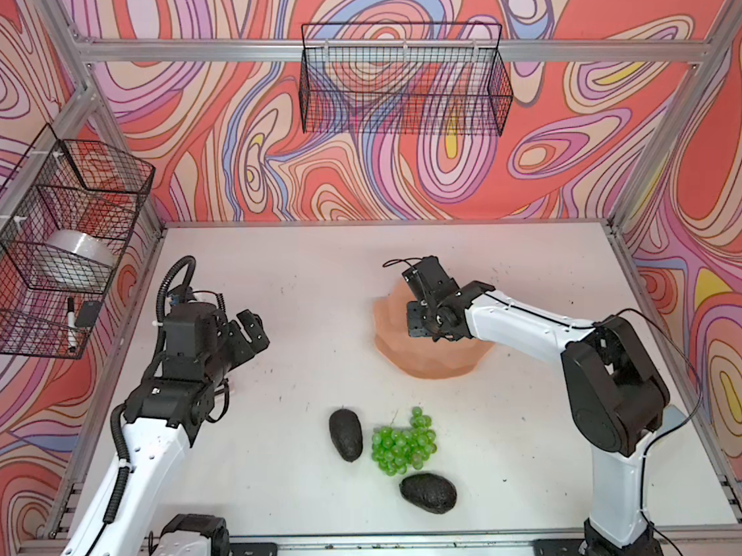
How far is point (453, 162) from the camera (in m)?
1.153
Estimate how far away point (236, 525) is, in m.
0.835
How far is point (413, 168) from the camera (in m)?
1.164
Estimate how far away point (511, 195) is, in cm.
122.2
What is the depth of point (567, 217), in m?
1.290
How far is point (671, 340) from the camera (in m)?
1.084
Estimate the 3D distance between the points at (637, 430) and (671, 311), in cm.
67.2
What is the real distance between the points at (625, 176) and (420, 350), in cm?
68.6
